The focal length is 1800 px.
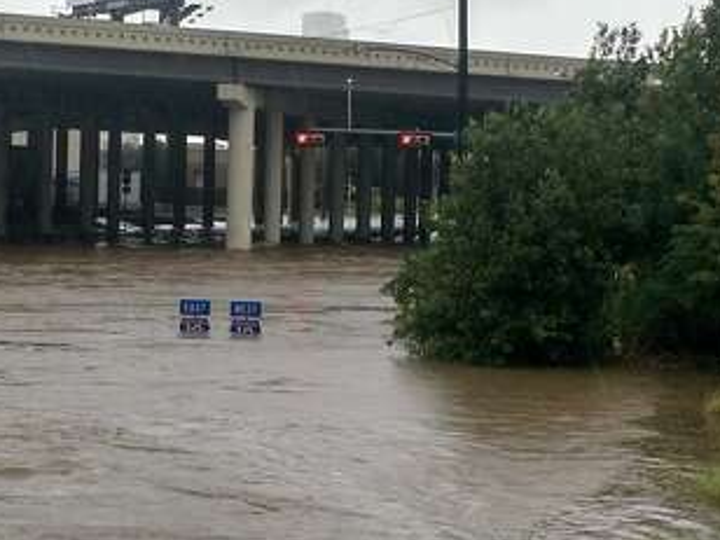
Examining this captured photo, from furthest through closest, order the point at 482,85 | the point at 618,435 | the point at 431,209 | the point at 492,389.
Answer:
the point at 482,85
the point at 431,209
the point at 492,389
the point at 618,435

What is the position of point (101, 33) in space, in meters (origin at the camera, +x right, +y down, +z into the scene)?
(-9.54, -8.73, 66.10)

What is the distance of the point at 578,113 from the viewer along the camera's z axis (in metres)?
26.0

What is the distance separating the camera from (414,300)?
2594cm

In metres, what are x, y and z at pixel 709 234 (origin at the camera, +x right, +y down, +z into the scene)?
(4.29, -0.43, 22.73)

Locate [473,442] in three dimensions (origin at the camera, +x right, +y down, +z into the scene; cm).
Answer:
(103, 159, 1678)

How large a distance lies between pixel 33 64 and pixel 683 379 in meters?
46.6

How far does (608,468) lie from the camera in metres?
15.1

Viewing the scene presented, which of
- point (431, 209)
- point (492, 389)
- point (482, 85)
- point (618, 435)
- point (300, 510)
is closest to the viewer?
point (300, 510)

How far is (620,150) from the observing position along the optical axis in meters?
25.8

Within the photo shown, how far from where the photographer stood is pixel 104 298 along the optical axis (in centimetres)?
3900

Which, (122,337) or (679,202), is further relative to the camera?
(122,337)

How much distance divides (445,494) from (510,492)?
0.51 metres

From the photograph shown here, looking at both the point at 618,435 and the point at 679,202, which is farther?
the point at 679,202

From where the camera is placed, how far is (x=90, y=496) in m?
13.1

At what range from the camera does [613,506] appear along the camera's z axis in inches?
517

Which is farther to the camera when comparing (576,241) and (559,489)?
(576,241)

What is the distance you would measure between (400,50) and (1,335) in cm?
4460

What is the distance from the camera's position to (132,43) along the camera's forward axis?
6719cm

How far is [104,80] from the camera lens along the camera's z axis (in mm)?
70939

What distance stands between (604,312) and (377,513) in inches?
481

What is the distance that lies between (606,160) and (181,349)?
6.76 meters

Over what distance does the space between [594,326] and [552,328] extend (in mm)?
776
